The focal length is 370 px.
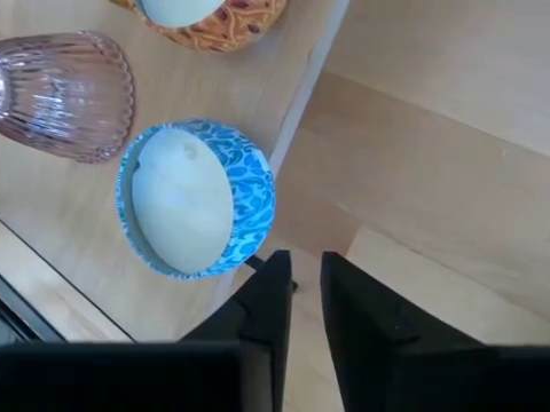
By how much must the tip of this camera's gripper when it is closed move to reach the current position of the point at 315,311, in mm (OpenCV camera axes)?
(24, 72, 209)

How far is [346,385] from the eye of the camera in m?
0.08

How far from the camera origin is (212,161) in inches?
4.90

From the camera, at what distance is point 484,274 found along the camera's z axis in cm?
25.7

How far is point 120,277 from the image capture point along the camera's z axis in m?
0.21

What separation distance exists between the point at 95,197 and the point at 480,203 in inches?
9.59

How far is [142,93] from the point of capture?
7.15 inches

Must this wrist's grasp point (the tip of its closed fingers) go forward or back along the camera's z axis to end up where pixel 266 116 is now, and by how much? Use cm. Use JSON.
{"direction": "forward", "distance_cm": 4.3}

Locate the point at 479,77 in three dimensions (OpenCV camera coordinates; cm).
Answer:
(13.4, -8.4, 24.2)

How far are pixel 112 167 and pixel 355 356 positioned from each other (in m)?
0.17

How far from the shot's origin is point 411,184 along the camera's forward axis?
0.27 m

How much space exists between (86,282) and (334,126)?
203mm

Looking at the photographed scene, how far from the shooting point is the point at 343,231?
0.979 feet

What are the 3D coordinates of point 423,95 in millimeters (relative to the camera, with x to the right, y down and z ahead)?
(103, -77, 259)

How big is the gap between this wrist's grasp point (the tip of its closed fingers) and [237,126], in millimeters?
77

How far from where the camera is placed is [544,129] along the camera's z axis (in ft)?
0.75

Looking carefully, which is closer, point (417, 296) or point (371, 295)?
point (371, 295)

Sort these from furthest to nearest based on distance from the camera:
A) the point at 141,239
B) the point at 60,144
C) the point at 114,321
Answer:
the point at 114,321, the point at 60,144, the point at 141,239

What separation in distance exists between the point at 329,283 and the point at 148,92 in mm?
138

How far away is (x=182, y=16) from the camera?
0.405 ft

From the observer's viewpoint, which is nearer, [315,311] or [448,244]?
[448,244]

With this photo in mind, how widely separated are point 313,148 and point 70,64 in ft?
0.59

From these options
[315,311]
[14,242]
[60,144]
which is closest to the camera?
[60,144]

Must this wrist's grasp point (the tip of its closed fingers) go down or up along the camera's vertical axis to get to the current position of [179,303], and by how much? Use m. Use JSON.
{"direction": "down", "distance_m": 0.031}

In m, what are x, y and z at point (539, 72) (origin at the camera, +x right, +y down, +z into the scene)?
(0.163, -0.082, 0.227)

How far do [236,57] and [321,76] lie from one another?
5.88 inches

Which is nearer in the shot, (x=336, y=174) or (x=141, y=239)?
(x=141, y=239)
